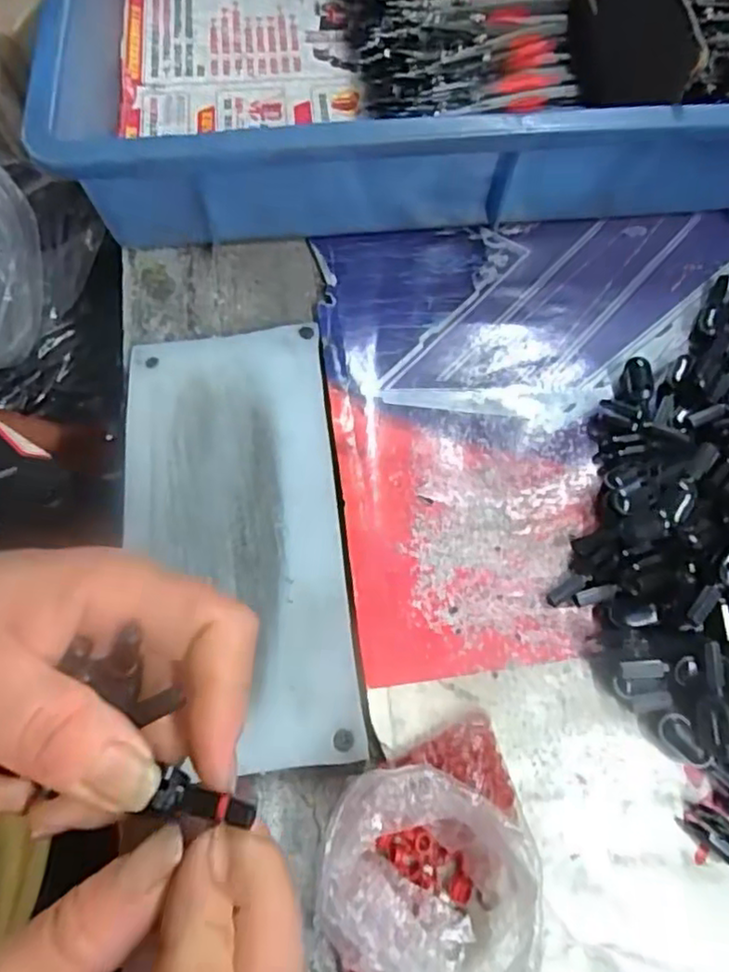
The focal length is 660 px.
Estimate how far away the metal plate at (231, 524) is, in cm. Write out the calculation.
Endpoints: (206, 339), (265, 775)
Physical size ≈ 19.5 cm
Size in the image = sqrt((265 - 206)^2 + (775 - 339)^2) = 440 px
Depth = focal length * physical size / size in the image = 660 * 19.5 / 440 = 29.2 cm
